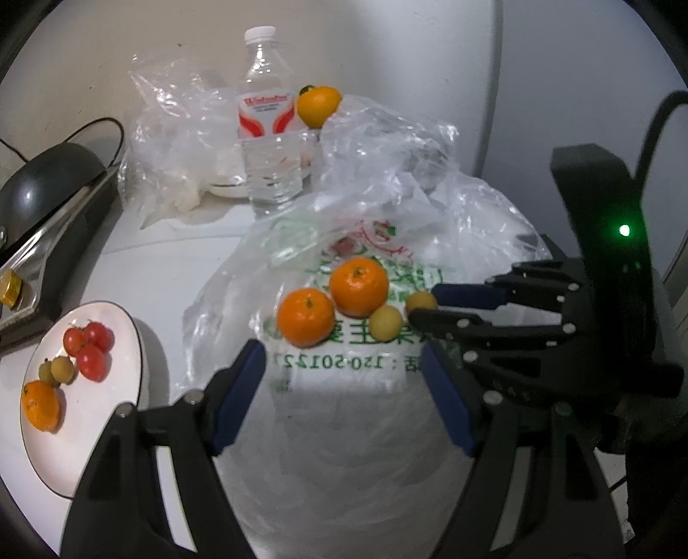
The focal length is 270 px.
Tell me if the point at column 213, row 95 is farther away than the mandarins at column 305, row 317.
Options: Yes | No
Yes
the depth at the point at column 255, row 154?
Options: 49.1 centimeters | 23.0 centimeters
23.0 centimeters
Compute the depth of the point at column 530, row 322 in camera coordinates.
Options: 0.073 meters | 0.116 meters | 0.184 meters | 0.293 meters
0.184 meters
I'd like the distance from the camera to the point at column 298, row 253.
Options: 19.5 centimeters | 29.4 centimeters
19.5 centimeters
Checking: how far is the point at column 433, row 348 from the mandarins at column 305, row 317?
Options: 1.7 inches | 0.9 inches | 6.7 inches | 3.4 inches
3.4 inches
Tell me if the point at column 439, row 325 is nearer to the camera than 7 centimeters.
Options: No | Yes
No
